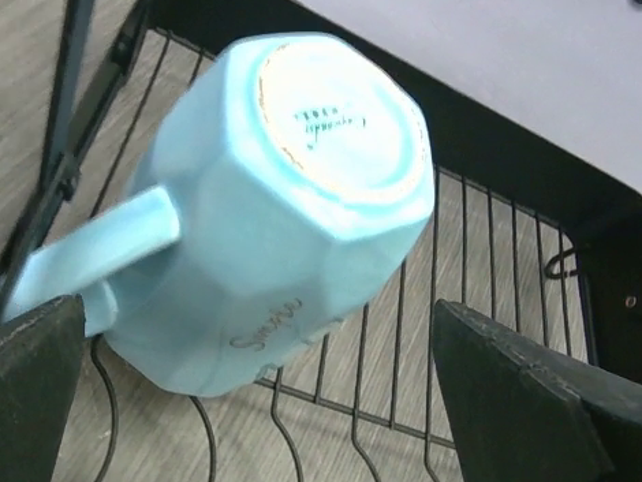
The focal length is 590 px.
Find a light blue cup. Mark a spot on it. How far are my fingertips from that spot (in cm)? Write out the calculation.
Where the fingertips would meet: pixel (257, 313), depth ≈ 14.9 cm
Light blue cup: pixel (261, 232), depth ≈ 13.3 cm
Ahead = object depth - fingertip depth = 13.3 - 14.9 = -1.6 cm
Right of the fingertips ≈ 0.1 cm
Down from the fingertips ≈ -2.0 cm
Distance = √(ahead² + right² + down²) = √((-1.6)² + 0.1² + (-2.0)²) = 2.6 cm
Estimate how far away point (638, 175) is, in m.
0.394
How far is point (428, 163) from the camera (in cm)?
14.9
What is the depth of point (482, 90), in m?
0.403
